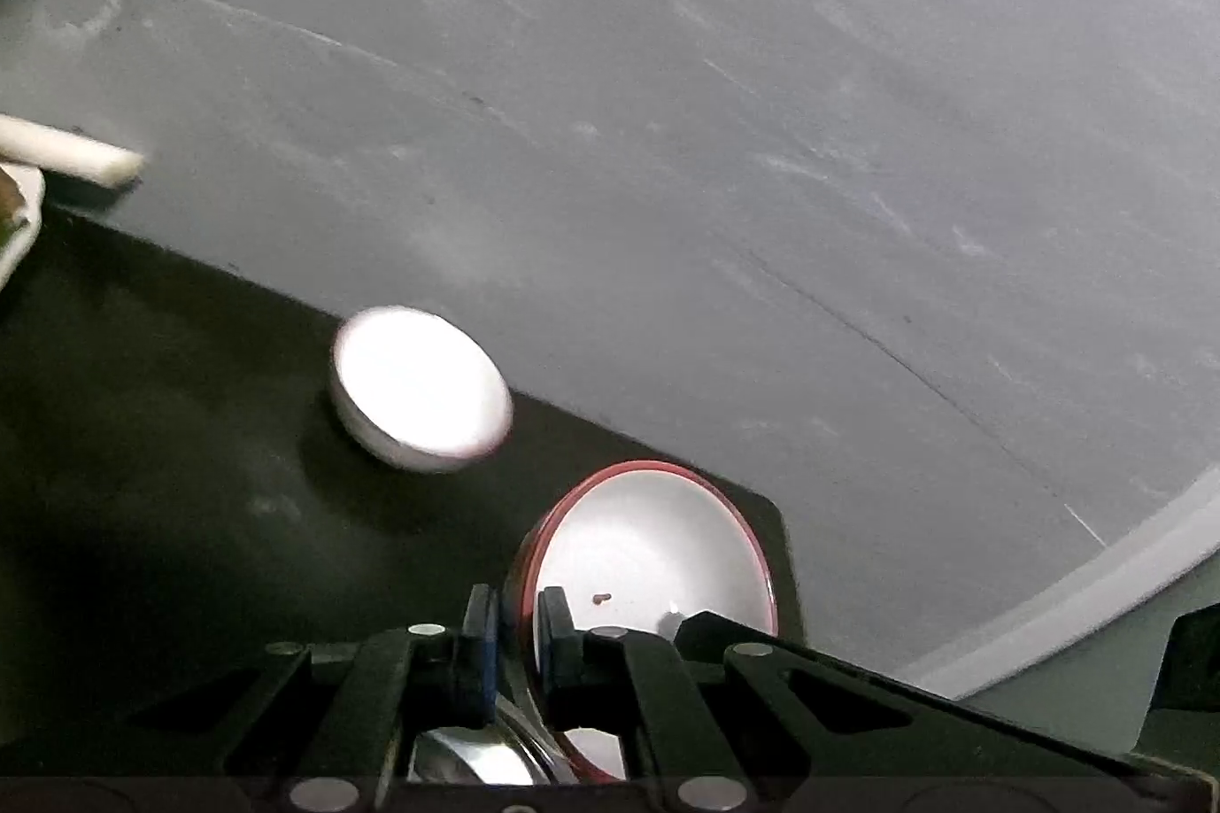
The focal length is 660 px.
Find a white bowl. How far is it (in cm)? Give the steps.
Pixel: (420, 396)
Edges: (347, 322), (481, 456)
Span in the image = sqrt((481 - 347)**2 + (456 - 322)**2) = 190 px
True span ~ 9.1 cm
Distance = focal length * true span / span in the image = 660 * 9.1 / 190 = 31.6 cm
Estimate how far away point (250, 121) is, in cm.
27.2
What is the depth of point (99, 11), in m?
0.216
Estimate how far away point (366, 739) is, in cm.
6.5
